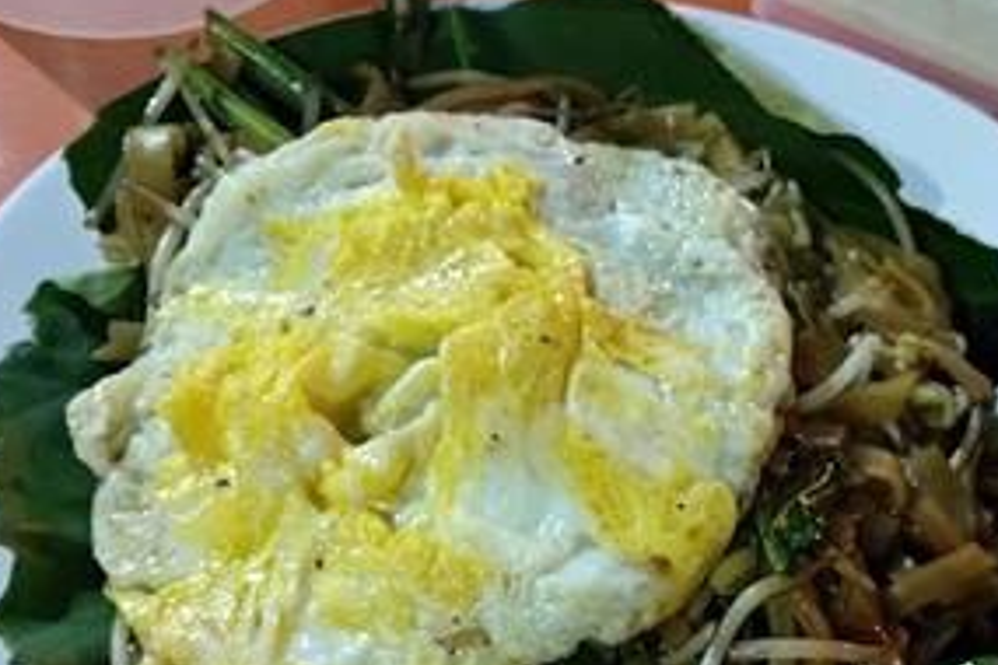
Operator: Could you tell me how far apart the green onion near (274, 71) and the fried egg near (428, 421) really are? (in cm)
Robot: approx. 11.3 centimetres
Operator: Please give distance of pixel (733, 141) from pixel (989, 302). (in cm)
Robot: approx. 6.4 centimetres
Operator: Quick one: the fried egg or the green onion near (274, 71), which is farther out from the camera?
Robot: the green onion
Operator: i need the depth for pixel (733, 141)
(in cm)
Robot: approx. 52.7 centimetres
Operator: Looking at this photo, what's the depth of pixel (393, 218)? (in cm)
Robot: approx. 46.7 centimetres
